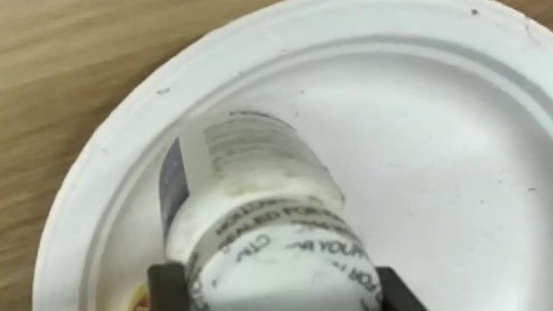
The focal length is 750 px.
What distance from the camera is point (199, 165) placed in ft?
0.616

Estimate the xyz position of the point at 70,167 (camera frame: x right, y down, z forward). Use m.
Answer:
(-0.071, 0.004, 0.251)

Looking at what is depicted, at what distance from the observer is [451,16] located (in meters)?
0.244

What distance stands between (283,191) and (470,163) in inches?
5.38

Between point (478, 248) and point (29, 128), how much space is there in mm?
172

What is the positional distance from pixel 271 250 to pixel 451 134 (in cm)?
14.5

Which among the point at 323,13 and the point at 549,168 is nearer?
the point at 323,13

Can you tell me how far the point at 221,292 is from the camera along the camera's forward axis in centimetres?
15.0

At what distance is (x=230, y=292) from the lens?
0.150 meters

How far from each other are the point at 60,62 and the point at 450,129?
13.7 cm

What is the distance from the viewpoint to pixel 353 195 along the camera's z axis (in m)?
0.277

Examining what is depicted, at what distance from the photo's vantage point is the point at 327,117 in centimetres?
26.4

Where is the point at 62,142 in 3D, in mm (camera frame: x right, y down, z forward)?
(-73, -5, 248)

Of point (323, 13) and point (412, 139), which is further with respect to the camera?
point (412, 139)

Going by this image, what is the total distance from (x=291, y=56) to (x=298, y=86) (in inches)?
0.73

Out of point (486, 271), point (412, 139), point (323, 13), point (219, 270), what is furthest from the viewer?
point (486, 271)

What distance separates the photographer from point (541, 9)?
0.273 meters

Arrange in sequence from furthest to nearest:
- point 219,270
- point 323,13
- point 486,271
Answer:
point 486,271 → point 323,13 → point 219,270

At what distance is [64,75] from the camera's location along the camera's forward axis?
0.241 meters

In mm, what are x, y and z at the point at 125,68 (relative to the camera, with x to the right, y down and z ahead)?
(-50, -29, 245)

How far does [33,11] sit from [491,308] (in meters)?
0.206

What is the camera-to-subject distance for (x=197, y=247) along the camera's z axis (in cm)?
15.7
